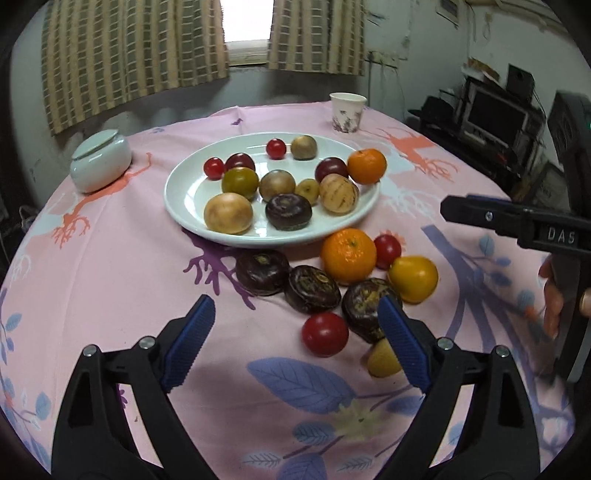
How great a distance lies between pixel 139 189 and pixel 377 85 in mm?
1254

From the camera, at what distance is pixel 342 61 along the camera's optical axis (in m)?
0.76

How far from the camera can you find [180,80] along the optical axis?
2.048ft

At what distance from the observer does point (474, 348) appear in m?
0.13

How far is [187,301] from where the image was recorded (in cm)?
16.5

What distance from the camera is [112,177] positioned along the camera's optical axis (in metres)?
0.30

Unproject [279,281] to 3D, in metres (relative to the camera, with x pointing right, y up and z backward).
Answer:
(-0.012, -0.034, -0.161)

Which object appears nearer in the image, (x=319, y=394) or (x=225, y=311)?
(x=319, y=394)

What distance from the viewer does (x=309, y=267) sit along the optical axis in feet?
0.55

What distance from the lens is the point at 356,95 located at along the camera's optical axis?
39.9cm

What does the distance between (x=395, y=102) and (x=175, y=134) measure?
4.042 ft

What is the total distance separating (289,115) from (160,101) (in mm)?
698

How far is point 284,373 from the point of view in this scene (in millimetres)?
130

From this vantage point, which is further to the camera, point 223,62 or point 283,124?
point 223,62

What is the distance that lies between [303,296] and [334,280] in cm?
3.6

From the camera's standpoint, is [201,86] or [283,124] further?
[201,86]

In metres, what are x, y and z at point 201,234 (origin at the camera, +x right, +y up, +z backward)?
(-0.076, 0.000, -0.174)

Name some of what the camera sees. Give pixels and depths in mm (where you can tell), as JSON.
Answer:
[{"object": "yellow fruit", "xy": [413, 280], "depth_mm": 153}, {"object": "white oval plate", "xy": [177, 207]}, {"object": "paper cup", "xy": [347, 112], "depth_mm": 381}, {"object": "orange", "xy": [366, 166], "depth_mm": 222}, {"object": "pale green lidded jar", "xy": [101, 161]}]
